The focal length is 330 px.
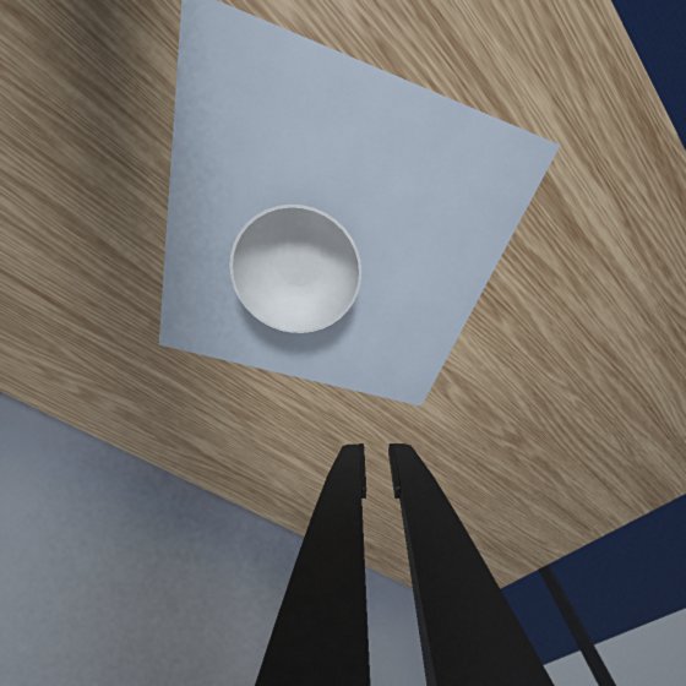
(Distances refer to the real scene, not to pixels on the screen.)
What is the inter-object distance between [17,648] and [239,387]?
37.8cm

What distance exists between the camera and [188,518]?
61.4cm

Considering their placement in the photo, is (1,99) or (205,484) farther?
(205,484)

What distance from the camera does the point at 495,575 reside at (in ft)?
2.44

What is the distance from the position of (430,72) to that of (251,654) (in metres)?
0.82

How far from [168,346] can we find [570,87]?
0.53m

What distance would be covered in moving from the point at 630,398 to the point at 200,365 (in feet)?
2.13

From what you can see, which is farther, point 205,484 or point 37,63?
point 205,484

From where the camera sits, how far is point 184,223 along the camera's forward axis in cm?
36.7

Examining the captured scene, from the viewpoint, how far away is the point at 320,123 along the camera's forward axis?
32.9 centimetres

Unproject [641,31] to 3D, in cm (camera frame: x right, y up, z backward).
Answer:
(92.4, 96.6, -102.7)

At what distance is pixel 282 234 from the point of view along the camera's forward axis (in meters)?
0.37

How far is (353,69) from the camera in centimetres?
31.0

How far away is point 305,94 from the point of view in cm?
31.7

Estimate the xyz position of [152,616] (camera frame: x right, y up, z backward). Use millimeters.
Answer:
(-278, -399, -483)

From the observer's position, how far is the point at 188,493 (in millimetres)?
647

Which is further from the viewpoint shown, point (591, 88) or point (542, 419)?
point (542, 419)

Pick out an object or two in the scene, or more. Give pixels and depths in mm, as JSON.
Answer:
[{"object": "bowl", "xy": [295, 268], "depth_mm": 393}]
